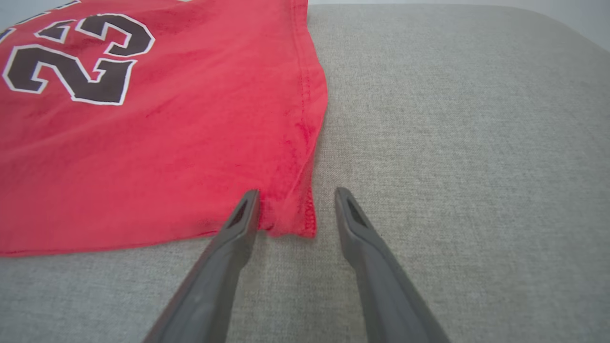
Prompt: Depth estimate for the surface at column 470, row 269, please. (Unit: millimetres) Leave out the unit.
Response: 99

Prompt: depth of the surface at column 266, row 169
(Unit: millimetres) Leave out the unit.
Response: 128

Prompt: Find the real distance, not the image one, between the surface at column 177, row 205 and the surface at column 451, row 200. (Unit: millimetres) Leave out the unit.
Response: 140

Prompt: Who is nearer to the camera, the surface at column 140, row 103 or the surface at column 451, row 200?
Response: surface at column 451, row 200

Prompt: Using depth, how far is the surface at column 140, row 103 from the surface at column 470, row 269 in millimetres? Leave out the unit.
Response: 211

